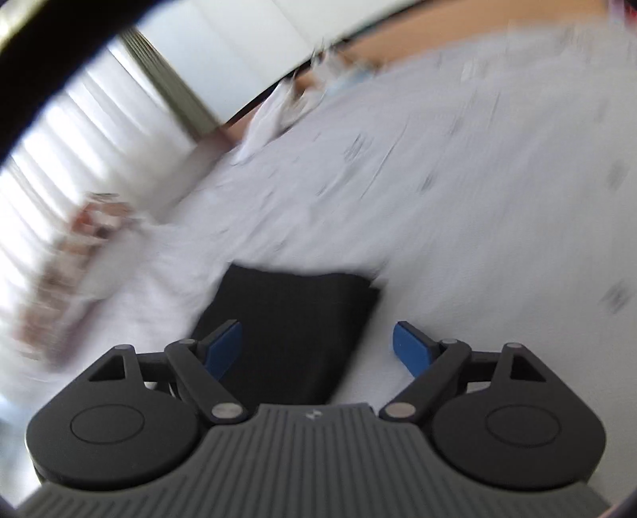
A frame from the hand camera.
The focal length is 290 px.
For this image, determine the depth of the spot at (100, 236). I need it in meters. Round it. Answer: About 0.83 m.
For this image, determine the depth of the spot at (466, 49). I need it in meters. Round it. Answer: About 0.40 m.
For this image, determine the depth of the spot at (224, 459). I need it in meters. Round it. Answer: About 0.04 m.
